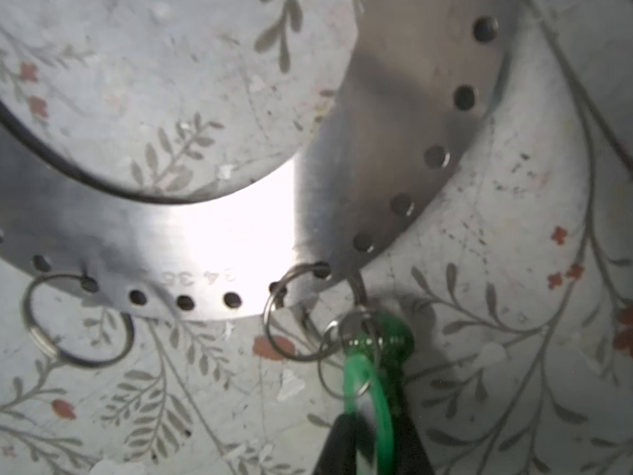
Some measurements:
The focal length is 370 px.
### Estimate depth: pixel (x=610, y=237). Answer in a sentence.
Pixel (x=610, y=237) sits 78 mm from the camera.

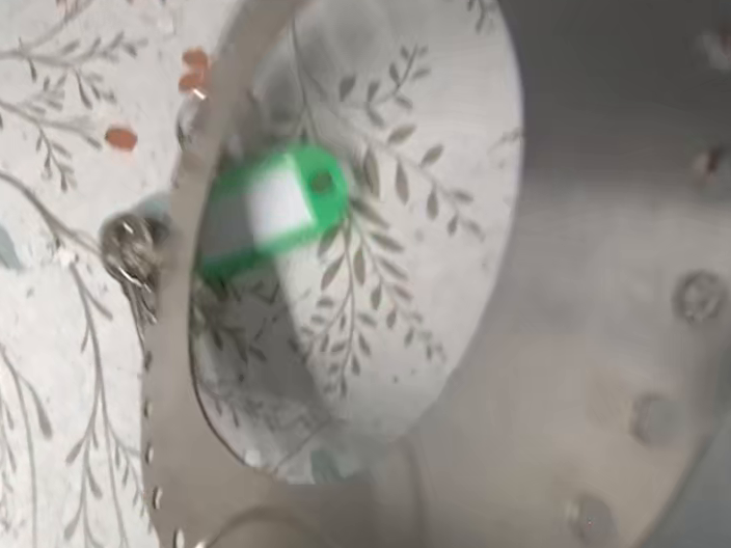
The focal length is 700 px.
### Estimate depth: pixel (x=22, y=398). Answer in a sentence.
Pixel (x=22, y=398) sits 175 mm from the camera.

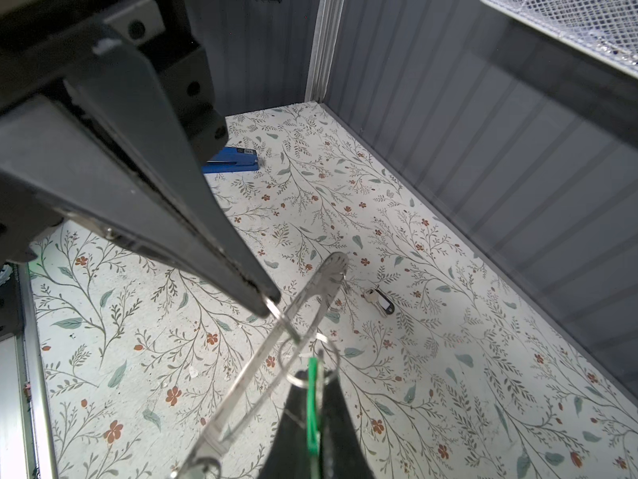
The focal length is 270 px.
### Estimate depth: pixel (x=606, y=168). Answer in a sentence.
Pixel (x=606, y=168) sits 410 mm from the camera.

